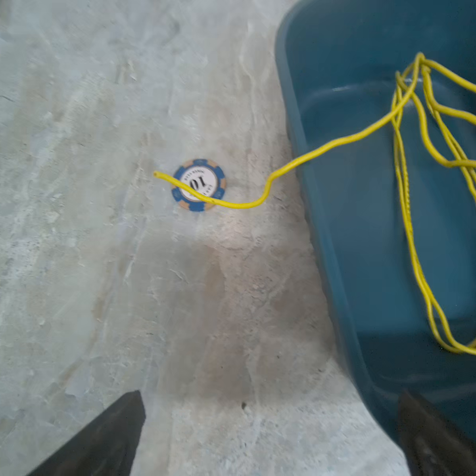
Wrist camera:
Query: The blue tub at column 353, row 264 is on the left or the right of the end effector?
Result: right
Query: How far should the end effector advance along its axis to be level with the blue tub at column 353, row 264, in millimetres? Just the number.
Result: 89
